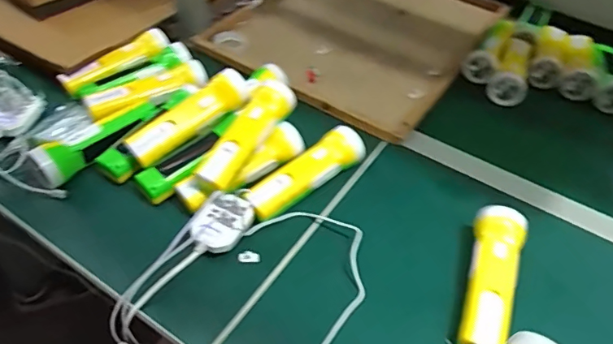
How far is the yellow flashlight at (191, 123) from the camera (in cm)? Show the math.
Edges: (133, 157), (243, 78)
True size ~ 17.3 cm
Apparent size = sqrt((243 - 133)**2 + (157 - 78)**2) = 135 px
Focal length ~ 490 px
Distance = focal length * true size / apparent size = 490 * 17.3 / 135 = 62.8 cm
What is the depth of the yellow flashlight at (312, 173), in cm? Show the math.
Edges: (252, 206), (359, 136)
True size ~ 16.3 cm
Apparent size = sqrt((359 - 252)**2 + (206 - 136)**2) = 128 px
Distance = focal length * true size / apparent size = 490 * 16.3 / 128 = 62.4 cm
